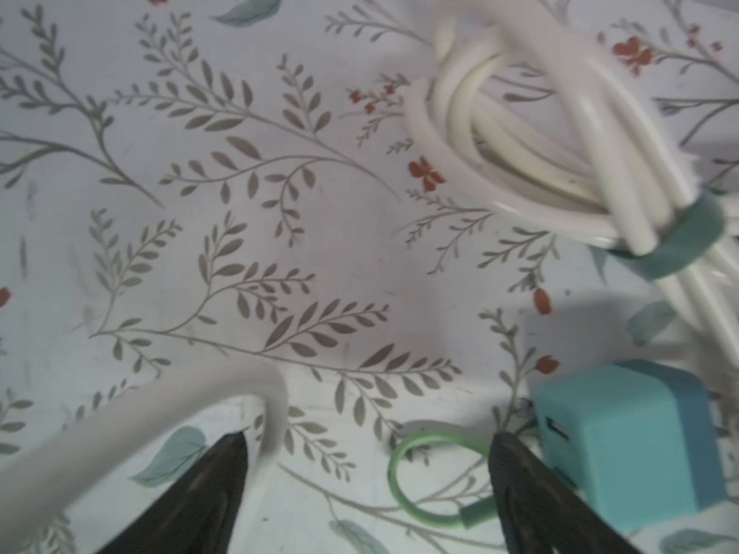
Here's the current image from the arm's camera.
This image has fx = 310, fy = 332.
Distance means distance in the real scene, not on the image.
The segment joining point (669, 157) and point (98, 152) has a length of 189 mm.
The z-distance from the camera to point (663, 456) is 92 mm.
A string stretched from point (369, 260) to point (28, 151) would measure 136 mm.
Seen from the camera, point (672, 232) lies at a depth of 87 mm.
